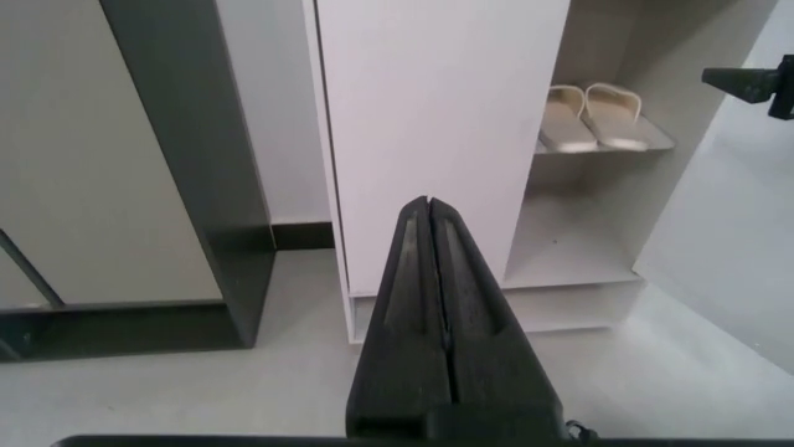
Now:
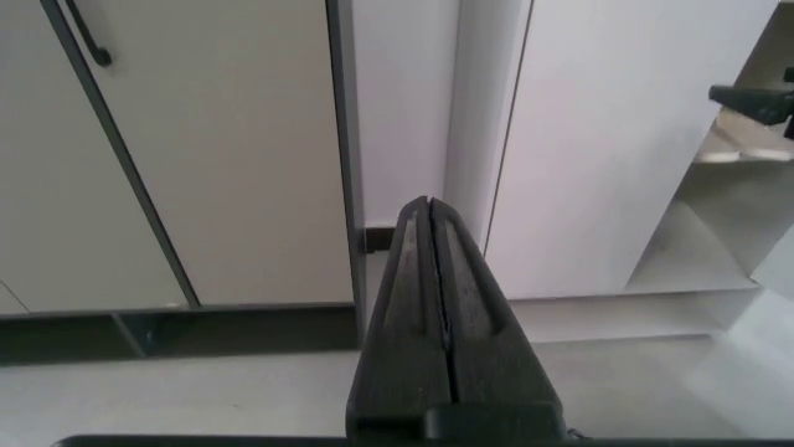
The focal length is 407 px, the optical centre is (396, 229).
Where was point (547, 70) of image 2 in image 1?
[352, 58]
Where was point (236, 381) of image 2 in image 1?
[114, 382]
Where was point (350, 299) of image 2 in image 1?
[218, 296]
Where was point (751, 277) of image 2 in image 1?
[632, 269]
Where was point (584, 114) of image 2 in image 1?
[406, 104]
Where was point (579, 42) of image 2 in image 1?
[377, 30]
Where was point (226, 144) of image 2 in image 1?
[35, 140]
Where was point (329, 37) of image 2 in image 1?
[107, 28]
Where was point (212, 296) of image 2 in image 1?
[75, 295]
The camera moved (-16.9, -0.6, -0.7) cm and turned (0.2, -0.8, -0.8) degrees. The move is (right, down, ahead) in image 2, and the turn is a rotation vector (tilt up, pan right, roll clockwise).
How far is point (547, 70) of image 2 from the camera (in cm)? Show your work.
Same point in image 1: (352, 58)
Lens distortion: small
Corrected for the turn = (352, 58) rotated by (-0.2, 0.8, 0.8) degrees = (360, 59)
Parallax in x = 360 - 547 = -187 px
Pixels from centre = 360 - 396 = -36 px
Depth = (focal length * move right - pixels from centre * move ahead) / parallax = (407 * (-16.9) - (-36) * (-0.7)) / (-187) = (-6878.3 - 25.2) / (-187) = -6903.5 / (-187) = 36.9 cm
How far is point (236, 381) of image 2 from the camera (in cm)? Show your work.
Same point in image 1: (114, 382)
Lens distortion: small
Corrected for the turn = (114, 382) rotated by (-0.2, 0.8, 0.8) degrees = (120, 378)
Parallax in x = 120 - 236 = -116 px
Pixels from centre = 120 - 396 = -276 px
Depth = (focal length * move right - pixels from centre * move ahead) / parallax = (407 * (-16.9) - (-276) * (-0.7)) / (-116) = (-6878.3 - 193.2) / (-116) = -7071.5 / (-116) = 61.0 cm
